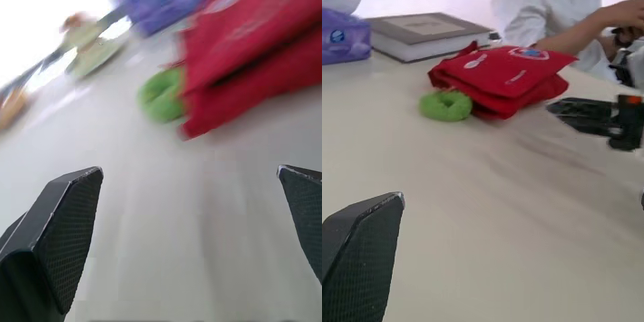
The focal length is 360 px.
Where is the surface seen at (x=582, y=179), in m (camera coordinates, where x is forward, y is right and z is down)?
(0.404, 0.114, 0.023)

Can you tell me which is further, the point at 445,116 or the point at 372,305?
the point at 445,116

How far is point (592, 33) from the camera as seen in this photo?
0.953m

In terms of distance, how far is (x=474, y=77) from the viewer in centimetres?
49.4

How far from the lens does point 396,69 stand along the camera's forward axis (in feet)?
1.990

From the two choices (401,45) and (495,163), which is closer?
(495,163)

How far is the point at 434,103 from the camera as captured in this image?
1.554 ft

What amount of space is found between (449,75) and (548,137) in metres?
0.166

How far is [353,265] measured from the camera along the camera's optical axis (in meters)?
0.069

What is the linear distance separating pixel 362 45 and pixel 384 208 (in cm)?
58.1

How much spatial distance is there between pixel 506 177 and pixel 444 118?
5.35 inches

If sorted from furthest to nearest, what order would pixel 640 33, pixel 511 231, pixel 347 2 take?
pixel 640 33
pixel 347 2
pixel 511 231

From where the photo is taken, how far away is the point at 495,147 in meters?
0.429

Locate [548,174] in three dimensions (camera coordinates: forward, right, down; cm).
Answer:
(40.0, 7.4, 1.6)

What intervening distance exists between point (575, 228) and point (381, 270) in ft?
0.893

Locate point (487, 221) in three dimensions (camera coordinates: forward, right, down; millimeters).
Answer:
(315, 4, 54)

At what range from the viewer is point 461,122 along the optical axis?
18.62 inches

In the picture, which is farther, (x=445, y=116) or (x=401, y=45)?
(x=401, y=45)

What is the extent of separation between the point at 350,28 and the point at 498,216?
0.430 metres

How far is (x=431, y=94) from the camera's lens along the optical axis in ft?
1.603

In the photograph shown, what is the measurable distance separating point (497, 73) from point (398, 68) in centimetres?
20.1

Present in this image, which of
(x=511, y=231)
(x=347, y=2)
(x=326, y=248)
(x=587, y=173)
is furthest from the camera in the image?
(x=347, y=2)

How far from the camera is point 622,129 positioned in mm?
387
